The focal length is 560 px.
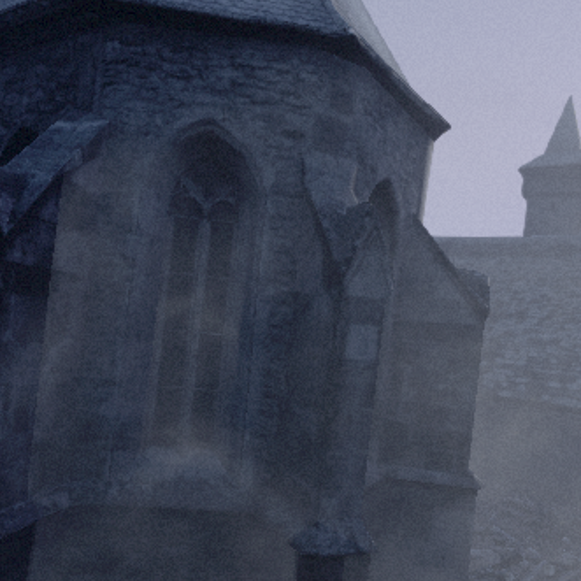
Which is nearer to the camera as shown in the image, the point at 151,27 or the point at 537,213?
the point at 151,27

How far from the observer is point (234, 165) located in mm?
6514

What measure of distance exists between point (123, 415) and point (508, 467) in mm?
13945

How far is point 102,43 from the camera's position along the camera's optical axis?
6.34 m

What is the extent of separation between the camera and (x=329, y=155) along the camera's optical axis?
6398 millimetres

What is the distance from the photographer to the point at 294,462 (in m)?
5.68

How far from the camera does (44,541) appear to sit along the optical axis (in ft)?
18.0

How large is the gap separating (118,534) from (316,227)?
376 centimetres

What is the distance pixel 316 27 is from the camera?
627 cm

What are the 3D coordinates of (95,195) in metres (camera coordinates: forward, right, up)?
(6.03, -2.00, 0.96)

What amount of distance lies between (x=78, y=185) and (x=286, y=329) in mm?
2541

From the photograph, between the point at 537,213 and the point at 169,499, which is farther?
the point at 537,213

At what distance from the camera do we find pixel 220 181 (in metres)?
6.69

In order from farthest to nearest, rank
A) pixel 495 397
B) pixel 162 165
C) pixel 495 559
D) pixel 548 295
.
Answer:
pixel 548 295 → pixel 495 397 → pixel 495 559 → pixel 162 165

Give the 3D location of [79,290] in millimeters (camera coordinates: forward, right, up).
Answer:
(5902, -2146, -19)

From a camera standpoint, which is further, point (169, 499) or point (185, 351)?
point (185, 351)

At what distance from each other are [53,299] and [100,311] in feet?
2.01

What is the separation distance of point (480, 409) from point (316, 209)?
13426 millimetres

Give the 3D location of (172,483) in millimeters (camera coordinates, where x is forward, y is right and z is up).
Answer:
(6000, -1256, -2094)

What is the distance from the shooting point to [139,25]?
20.5 ft

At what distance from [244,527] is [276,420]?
118 cm

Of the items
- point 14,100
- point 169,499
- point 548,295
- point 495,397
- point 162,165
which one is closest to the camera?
point 169,499

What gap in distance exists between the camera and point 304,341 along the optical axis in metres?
5.80
